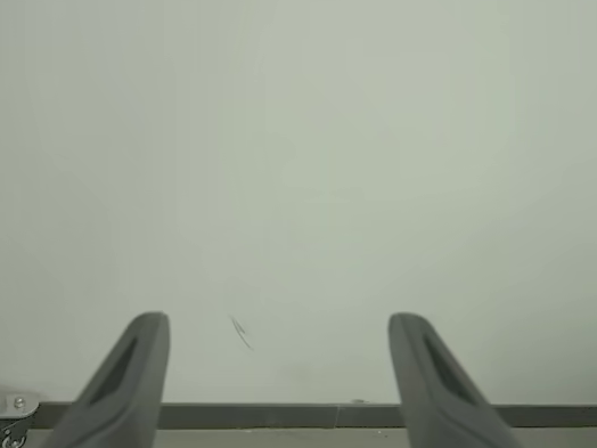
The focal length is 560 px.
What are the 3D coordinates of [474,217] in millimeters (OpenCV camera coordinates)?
(240, -9, 765)

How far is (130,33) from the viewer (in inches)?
25.23

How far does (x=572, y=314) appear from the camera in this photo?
2.764 ft

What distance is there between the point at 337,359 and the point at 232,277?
0.691 ft

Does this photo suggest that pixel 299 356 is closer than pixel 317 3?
No

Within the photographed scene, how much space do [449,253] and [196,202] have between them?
1.165 ft

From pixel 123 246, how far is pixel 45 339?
0.182 m

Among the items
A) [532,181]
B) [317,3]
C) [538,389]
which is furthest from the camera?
[538,389]

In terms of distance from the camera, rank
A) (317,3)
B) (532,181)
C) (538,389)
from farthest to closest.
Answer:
(538,389) → (532,181) → (317,3)

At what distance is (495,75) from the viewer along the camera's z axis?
702 mm

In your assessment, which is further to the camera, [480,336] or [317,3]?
[480,336]

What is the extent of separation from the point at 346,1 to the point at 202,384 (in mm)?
551

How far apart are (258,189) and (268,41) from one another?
175 mm

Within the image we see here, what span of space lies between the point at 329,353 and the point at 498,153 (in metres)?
0.365

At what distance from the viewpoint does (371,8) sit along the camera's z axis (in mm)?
660

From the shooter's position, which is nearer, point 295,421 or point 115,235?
point 115,235

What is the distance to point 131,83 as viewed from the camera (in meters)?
0.657

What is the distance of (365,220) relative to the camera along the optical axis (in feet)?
2.456

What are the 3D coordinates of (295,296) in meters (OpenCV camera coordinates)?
(-0.004, 0.103, 0.777)

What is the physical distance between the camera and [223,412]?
828mm

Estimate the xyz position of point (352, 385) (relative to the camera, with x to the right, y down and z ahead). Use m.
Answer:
(0.085, 0.252, 0.845)

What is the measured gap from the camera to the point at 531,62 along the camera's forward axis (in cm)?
70.1

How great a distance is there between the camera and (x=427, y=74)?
2.270ft
